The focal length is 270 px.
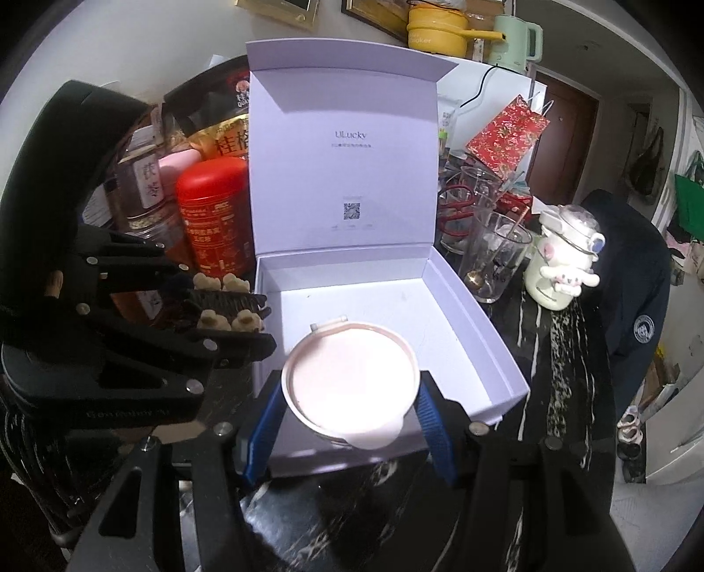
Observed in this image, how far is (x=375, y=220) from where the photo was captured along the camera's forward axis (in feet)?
1.010

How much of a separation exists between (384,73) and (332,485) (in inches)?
16.74

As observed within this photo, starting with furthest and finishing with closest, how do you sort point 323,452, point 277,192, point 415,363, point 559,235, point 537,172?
point 537,172 → point 559,235 → point 277,192 → point 323,452 → point 415,363

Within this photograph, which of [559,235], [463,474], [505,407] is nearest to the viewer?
[463,474]

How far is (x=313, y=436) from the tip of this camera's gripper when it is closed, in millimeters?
119

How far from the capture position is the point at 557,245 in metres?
0.296

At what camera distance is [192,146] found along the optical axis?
30.4 cm

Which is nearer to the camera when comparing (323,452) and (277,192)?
(323,452)

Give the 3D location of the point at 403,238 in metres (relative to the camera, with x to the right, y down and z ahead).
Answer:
(0.068, -0.083, 0.326)

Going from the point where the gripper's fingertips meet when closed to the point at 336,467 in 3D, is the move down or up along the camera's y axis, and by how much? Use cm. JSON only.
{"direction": "down", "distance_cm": 9.8}

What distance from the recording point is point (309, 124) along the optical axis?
244mm

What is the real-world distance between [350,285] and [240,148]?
24.5cm

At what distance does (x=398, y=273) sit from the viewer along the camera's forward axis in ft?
1.176

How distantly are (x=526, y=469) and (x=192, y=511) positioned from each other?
0.783 ft

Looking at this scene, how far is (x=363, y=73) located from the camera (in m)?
0.226

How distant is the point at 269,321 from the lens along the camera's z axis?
30.1 cm

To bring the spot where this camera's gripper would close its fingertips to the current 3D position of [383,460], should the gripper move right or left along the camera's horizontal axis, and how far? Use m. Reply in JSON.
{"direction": "right", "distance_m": 0.029}

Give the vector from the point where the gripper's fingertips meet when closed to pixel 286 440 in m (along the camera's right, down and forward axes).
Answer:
(-0.055, 0.081, 0.079)

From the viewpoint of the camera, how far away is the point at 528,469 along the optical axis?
0.197ft

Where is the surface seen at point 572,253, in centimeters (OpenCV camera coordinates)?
(31.4, -7.1, 27.9)

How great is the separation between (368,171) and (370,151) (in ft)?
0.081

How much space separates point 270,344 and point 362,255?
0.208 metres

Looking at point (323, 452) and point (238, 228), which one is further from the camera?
point (238, 228)

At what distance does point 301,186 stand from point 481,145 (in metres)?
0.614

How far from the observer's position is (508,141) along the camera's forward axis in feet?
1.815

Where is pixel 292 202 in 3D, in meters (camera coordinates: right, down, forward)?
(-0.062, -0.112, 0.278)

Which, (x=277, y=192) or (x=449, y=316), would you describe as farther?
(x=449, y=316)
